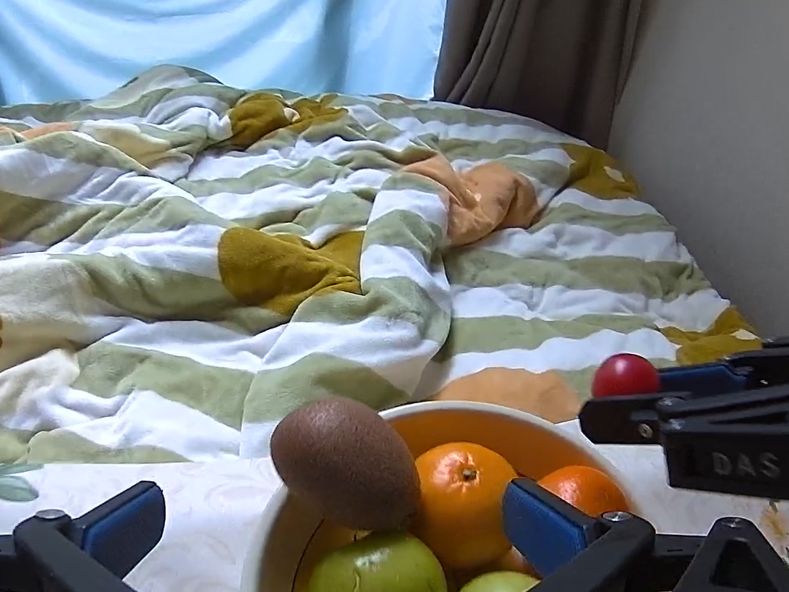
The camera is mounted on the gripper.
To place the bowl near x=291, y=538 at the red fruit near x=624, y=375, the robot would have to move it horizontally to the right in the image.
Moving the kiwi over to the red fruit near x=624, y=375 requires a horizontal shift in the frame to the right.
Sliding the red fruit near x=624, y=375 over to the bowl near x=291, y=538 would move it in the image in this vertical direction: down.
